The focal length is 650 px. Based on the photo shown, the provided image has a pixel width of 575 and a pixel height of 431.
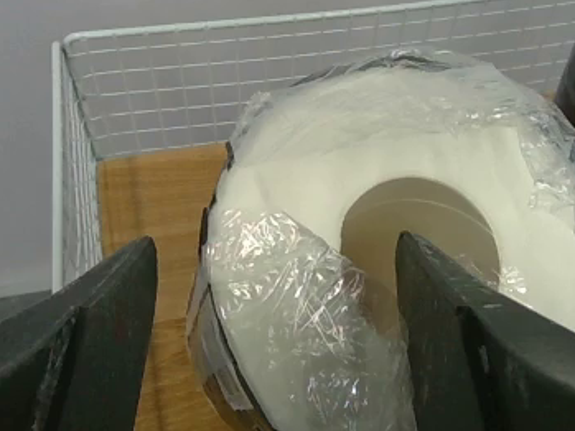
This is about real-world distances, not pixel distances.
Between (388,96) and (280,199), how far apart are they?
4.0 cm

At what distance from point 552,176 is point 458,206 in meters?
0.024

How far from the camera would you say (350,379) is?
13.4cm

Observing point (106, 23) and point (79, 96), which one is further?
point (106, 23)

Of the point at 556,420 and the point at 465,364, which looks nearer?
the point at 556,420

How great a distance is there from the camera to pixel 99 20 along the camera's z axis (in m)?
0.518

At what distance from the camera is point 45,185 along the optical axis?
0.646m

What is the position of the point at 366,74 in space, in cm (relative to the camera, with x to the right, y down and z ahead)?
(2.0, -3.7, 16.6)

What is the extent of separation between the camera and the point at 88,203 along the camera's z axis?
0.271 meters

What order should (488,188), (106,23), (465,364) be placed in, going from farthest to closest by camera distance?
(106,23)
(488,188)
(465,364)

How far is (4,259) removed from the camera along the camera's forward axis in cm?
72.0

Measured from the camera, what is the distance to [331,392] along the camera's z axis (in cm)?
13.3

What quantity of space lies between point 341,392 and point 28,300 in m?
0.690

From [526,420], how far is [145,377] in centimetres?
19.2

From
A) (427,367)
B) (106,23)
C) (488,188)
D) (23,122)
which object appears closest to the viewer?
(427,367)

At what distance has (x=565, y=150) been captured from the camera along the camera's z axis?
15.6 cm

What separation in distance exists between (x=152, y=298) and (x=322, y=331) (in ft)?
0.126

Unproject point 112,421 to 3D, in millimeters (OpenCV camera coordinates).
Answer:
(-30, 35, 112)

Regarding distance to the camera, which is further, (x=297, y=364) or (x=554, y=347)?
(x=297, y=364)

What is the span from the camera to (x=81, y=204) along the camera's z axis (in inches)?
10.03

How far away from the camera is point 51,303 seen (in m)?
0.103

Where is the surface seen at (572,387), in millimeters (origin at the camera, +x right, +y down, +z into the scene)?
(29, 17, 66)

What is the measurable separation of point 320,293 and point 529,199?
54 mm
